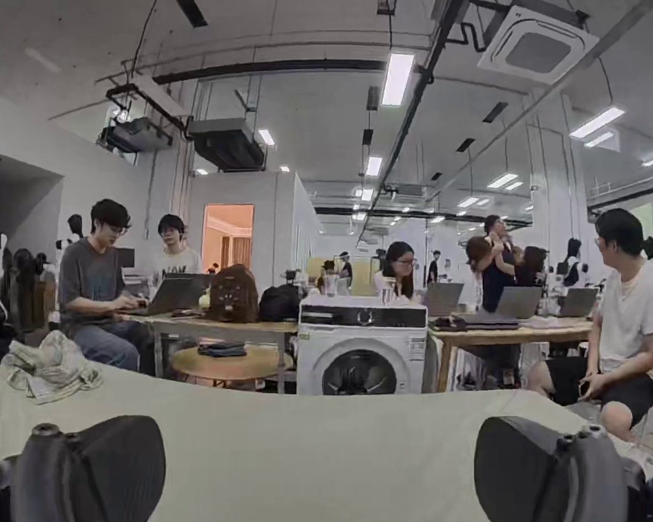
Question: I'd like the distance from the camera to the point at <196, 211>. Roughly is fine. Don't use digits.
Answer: Six hundred twenty-four centimetres.

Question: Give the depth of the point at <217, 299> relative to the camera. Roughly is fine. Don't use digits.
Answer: One hundred forty-two centimetres.

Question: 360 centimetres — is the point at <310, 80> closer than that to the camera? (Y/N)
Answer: N.

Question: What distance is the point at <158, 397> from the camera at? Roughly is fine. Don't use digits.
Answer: Eighty-four centimetres.

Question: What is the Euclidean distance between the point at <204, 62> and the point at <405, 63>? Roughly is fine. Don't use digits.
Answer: Four hundred two centimetres.

